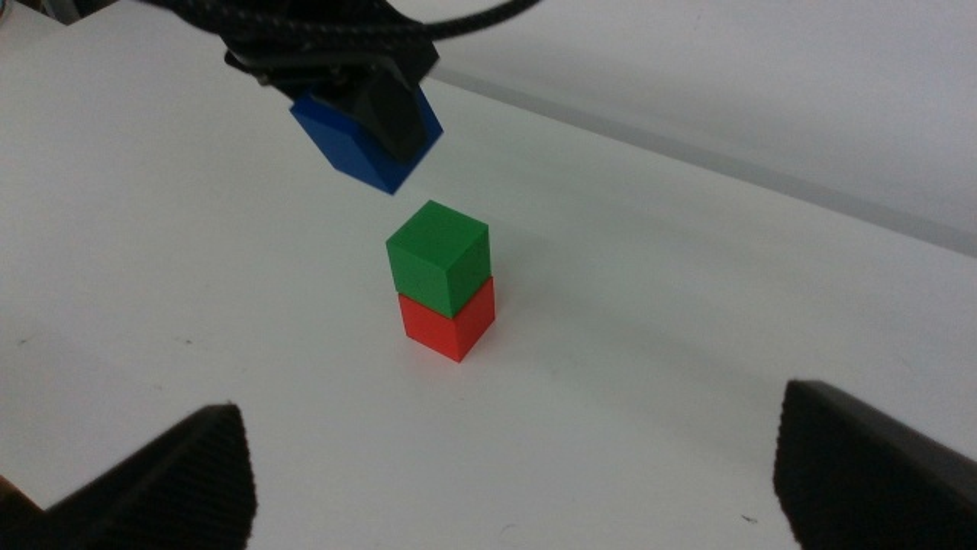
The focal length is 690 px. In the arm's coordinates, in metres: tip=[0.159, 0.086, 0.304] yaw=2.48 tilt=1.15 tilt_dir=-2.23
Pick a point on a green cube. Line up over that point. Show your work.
Green cube: at (438, 245)
Spot straight below the gripper: below the image
Offset right in the image ≈ -0.040 m
Offset up in the image ≈ 0.272 m
Image right, in the arm's axes = (cos(yaw), sin(yaw)) = (cos(2.48), sin(2.48)) = (-0.789, 0.614)
Image up, in the arm's axes = (-sin(yaw), cos(yaw)) = (-0.614, -0.789)
Move = offset right × image right + offset up × image up = -0.040 × (-0.789, 0.614) + 0.272 × (-0.614, -0.789) = (-0.135, -0.239) m
New position = tip + move = (0.159, 0.086) + (-0.135, -0.239) = (0.024, -0.153) m
Length of the move = √((-0.135)² + (-0.239)²) = 0.274 m
Lined up before moving (within 0.02 m)? 0.274 ≥ 0.02, so no
